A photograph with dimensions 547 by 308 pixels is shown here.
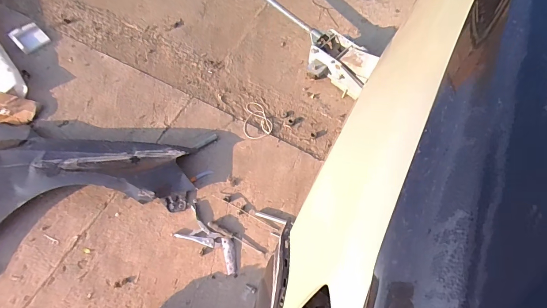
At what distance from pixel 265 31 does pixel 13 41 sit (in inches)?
53.30

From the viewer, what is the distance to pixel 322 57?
5.474 feet

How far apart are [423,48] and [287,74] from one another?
117.9 centimetres

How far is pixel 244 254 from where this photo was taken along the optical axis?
53.14 inches

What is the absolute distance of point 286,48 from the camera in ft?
6.164

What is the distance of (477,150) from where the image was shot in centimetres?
47.0

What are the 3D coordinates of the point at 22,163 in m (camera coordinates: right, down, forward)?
(-1.108, 0.042, 1.445)

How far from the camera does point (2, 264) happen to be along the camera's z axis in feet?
4.435

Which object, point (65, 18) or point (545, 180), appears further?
point (65, 18)

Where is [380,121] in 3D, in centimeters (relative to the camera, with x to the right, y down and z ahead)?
(19.3, -5.8, 59.0)

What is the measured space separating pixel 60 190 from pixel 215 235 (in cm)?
72.2

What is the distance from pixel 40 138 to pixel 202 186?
785mm

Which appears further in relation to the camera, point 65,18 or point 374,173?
point 65,18

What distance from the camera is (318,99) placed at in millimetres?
1710

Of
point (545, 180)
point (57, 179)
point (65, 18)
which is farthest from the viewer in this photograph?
point (65, 18)

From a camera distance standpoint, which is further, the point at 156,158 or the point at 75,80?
the point at 75,80

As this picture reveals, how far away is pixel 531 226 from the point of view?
1.408 ft

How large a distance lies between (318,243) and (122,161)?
115.2 centimetres

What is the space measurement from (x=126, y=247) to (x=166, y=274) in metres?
0.206

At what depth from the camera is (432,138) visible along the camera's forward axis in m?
0.513

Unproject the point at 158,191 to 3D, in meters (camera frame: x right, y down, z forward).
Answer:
(-0.499, 0.162, 1.419)

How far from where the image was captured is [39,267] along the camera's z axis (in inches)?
52.60

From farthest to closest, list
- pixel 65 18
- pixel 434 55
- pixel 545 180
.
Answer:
pixel 65 18 > pixel 434 55 > pixel 545 180
